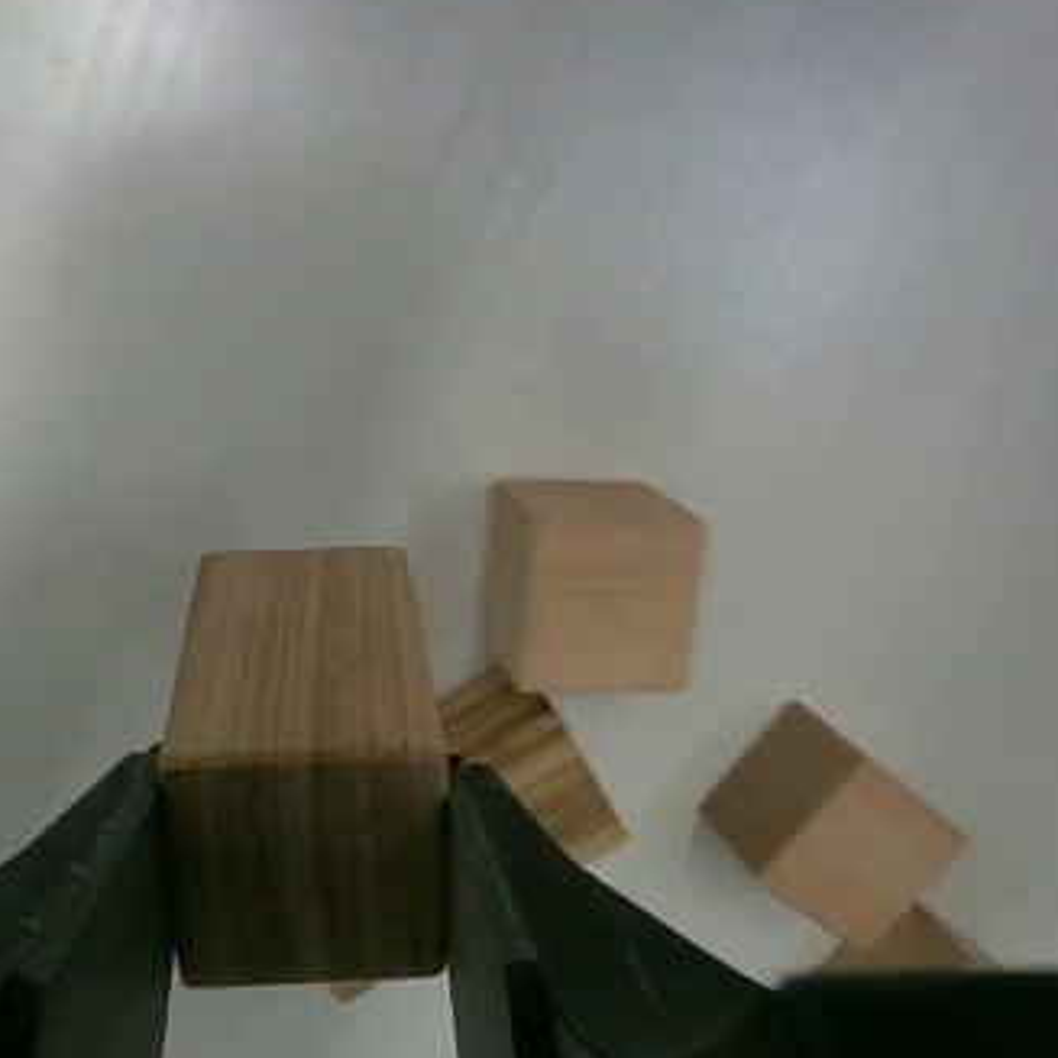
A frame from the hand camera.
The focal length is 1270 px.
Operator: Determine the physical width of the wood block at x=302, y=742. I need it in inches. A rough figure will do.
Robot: 1in
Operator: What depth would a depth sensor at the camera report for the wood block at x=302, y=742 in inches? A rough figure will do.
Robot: 5in
